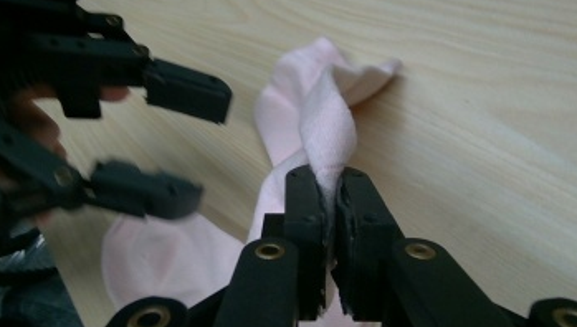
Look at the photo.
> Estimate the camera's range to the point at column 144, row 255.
0.220m.
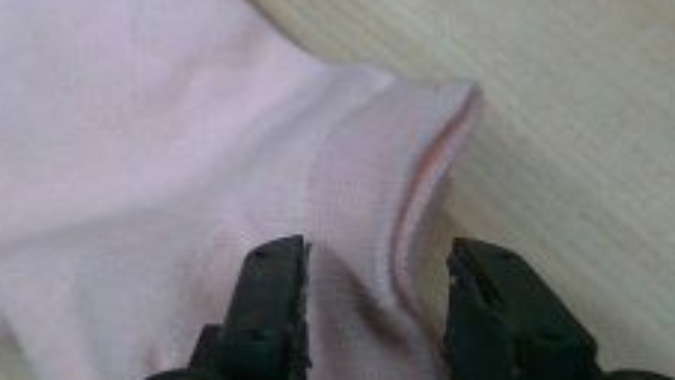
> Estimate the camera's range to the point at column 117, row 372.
0.109m.
